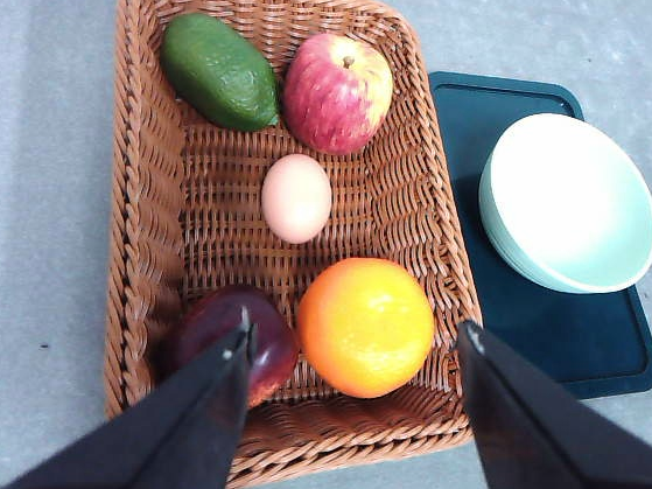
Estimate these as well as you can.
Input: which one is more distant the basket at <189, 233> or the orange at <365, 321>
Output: basket
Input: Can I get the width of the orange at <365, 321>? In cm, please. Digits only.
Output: 7.4
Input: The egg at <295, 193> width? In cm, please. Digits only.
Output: 4.2
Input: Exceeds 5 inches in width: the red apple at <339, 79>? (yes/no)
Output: No
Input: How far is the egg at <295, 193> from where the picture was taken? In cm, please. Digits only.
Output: 32.0
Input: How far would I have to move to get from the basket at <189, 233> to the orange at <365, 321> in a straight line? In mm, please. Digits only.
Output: 127
